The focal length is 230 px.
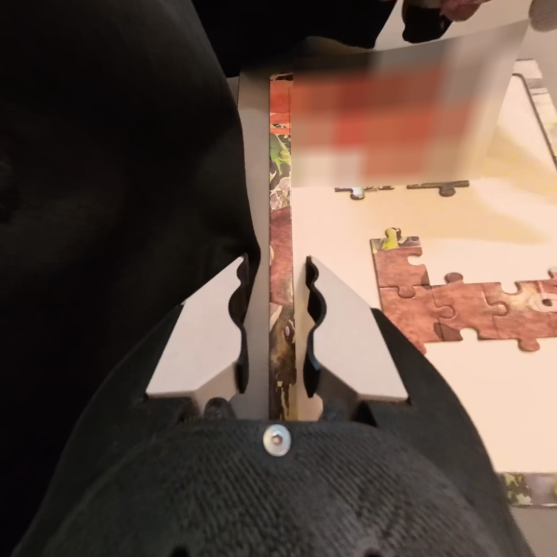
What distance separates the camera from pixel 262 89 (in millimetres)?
199

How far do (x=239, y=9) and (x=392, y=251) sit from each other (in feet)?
0.723

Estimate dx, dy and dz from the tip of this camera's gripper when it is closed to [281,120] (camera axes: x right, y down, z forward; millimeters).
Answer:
(2, -113, 36)

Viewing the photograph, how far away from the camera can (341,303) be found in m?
0.095

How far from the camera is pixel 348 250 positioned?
157mm

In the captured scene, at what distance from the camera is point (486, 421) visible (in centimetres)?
12.6

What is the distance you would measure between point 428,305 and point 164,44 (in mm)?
185

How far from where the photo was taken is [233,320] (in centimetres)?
9.4

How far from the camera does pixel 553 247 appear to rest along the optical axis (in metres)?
0.150

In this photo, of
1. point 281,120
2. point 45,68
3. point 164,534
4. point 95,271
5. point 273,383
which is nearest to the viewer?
point 164,534

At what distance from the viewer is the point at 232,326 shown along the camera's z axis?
0.083 metres

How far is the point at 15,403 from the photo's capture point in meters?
0.080

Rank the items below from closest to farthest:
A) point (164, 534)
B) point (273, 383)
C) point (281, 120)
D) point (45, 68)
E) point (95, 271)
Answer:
point (164, 534) < point (45, 68) < point (95, 271) < point (273, 383) < point (281, 120)

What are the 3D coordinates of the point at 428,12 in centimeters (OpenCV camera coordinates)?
(10.5, -18.7, 16.4)

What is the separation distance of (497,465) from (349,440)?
0.445 feet

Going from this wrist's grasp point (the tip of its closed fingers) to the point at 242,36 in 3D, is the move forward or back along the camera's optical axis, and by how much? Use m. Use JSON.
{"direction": "forward", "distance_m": 0.043}

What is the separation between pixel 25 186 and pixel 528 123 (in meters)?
0.299

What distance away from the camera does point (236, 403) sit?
0.135 meters

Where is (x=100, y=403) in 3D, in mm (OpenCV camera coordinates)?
(-46, 32, 60)

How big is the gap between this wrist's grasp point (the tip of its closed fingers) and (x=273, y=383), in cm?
7.7

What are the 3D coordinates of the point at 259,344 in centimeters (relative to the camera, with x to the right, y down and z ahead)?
(-1.2, 4.1, 14.4)

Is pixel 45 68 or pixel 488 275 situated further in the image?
pixel 488 275

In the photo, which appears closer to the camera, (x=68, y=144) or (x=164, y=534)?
(x=164, y=534)

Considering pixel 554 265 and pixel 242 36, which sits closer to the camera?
pixel 554 265

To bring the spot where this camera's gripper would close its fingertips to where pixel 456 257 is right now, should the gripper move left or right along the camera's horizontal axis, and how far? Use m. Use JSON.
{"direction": "right", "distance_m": 0.116}

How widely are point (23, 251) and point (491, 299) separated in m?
0.221

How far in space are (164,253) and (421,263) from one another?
0.155 meters
